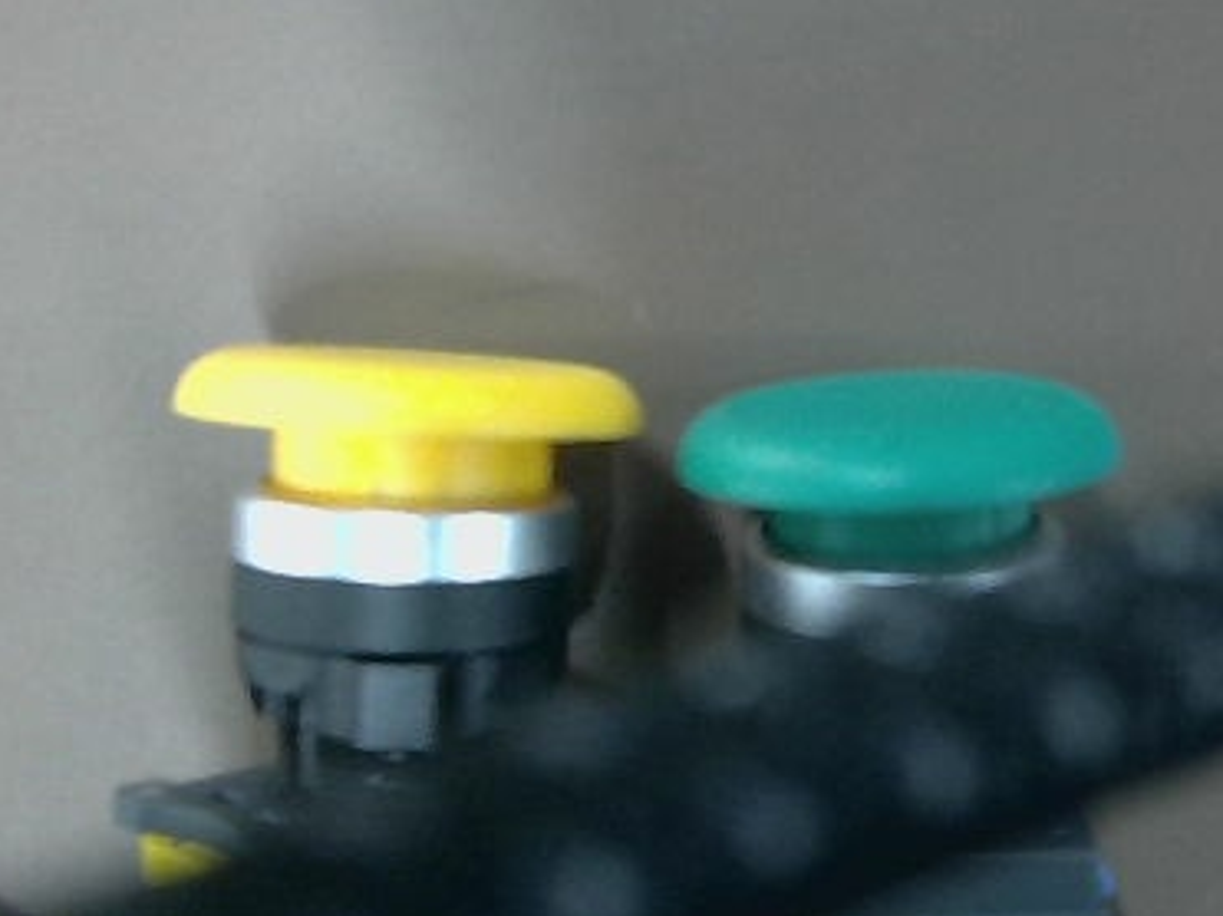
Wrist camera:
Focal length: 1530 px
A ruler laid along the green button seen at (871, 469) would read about 38 mm.
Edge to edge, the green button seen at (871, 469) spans 18 mm.
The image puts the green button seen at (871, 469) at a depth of 129 mm.
